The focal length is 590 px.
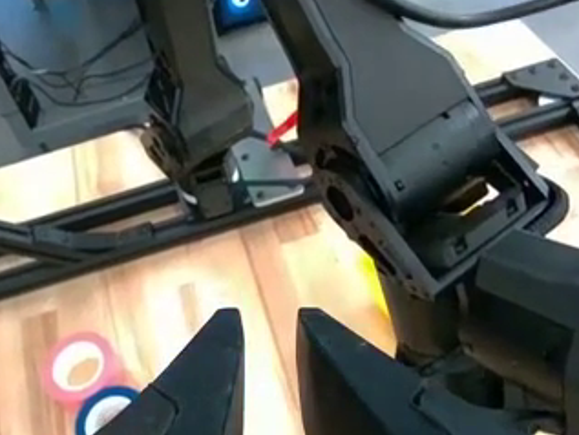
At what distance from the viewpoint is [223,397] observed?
0.071 meters

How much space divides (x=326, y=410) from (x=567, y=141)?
1.930ft

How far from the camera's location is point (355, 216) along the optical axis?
263 mm

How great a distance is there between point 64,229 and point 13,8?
2030mm

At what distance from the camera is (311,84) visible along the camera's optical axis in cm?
24.8

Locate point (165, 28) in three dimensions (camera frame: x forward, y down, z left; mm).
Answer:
(394, -125, 83)

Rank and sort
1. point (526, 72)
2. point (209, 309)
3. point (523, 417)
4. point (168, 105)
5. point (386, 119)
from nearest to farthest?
point (386, 119), point (523, 417), point (168, 105), point (209, 309), point (526, 72)

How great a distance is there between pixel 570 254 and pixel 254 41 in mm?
1997

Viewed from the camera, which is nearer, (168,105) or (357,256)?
(168,105)

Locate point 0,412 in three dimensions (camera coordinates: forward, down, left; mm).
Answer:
(472, 164, 243)

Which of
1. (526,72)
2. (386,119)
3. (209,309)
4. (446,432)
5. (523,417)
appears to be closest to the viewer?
(446,432)

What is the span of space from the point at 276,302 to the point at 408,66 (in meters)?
0.316

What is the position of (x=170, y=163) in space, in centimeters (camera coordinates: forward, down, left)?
(50.0, -4.6, 10.1)

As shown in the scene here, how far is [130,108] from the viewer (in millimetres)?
1825

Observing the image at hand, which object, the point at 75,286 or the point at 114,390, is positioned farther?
the point at 75,286

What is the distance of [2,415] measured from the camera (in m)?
0.469

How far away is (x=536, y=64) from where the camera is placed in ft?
2.129

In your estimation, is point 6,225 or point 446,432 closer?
point 446,432

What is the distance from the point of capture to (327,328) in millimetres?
96

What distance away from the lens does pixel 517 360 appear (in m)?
0.238

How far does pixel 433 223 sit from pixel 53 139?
5.459ft

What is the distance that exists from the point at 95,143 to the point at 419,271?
50.9cm

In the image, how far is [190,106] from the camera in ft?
1.452
